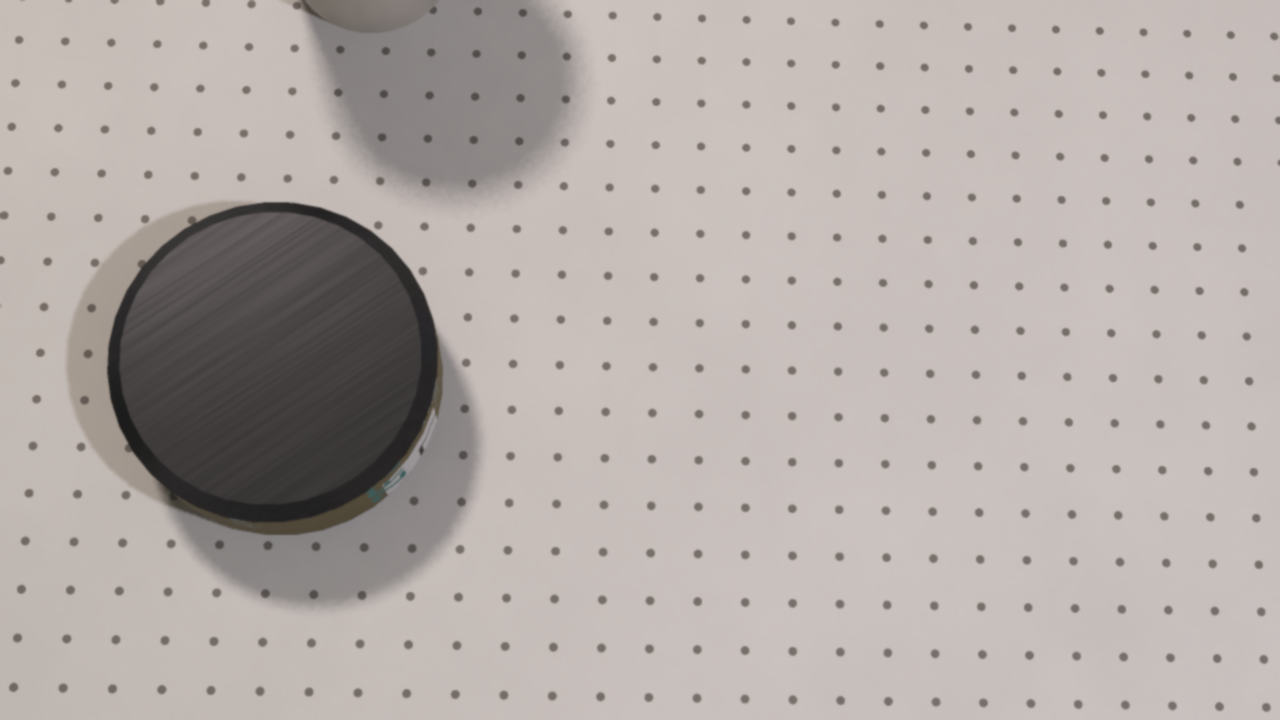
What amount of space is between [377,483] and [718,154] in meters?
0.138

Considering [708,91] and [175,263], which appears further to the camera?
[708,91]

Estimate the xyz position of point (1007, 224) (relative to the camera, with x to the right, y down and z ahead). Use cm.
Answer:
(10.4, -3.9, 56.0)

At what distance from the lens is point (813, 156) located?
56.2 cm

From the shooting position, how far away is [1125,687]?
53.4 cm

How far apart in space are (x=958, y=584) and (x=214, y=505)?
200 mm

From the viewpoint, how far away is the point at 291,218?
20.25 inches

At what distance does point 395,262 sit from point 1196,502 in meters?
0.229

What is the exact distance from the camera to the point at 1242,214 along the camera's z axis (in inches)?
22.22

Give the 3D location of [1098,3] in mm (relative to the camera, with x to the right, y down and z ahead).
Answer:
(134, -104, 576)

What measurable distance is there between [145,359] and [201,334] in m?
0.015

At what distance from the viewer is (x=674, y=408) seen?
54.4cm

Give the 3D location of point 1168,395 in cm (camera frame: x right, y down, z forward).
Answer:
(14.8, 1.0, 55.2)

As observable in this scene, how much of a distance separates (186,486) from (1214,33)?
1.047 ft

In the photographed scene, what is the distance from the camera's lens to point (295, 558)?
0.531 metres

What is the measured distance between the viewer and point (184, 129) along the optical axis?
55.4 centimetres

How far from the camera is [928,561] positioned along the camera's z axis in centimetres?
53.9

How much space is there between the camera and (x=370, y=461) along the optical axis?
0.502m

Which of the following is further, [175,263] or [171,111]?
[171,111]

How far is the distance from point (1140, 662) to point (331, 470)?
8.81 inches
